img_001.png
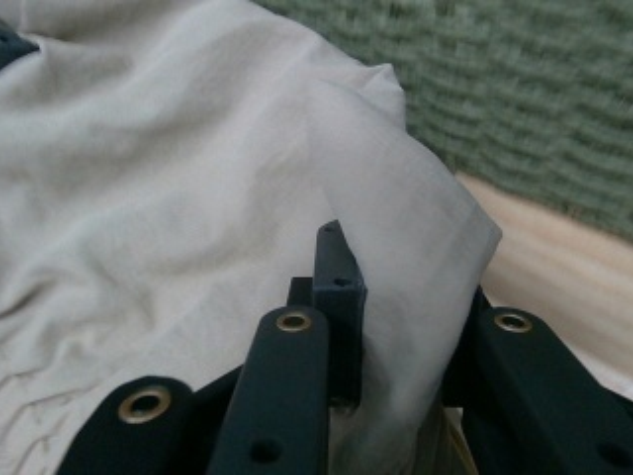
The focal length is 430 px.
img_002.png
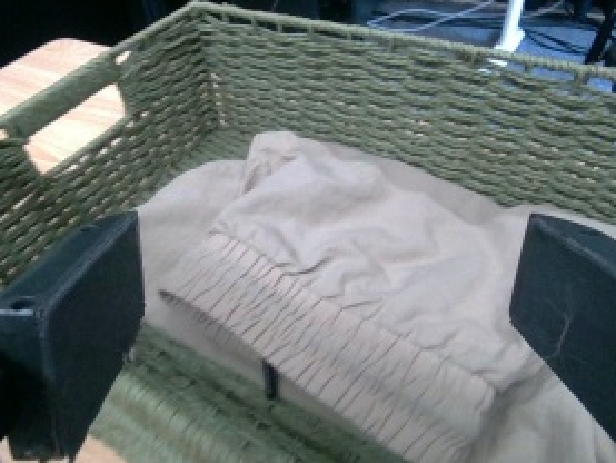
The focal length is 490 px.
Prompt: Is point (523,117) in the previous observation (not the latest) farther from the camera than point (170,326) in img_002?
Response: no

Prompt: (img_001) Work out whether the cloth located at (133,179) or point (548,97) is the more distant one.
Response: cloth located at (133,179)

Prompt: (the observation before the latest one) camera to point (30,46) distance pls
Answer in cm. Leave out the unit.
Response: 14.6

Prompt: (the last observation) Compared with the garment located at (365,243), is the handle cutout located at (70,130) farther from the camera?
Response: yes

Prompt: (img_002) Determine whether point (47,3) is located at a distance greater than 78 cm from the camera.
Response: yes

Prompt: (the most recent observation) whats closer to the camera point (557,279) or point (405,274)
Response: point (557,279)

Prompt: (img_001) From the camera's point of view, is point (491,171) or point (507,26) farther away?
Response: point (491,171)

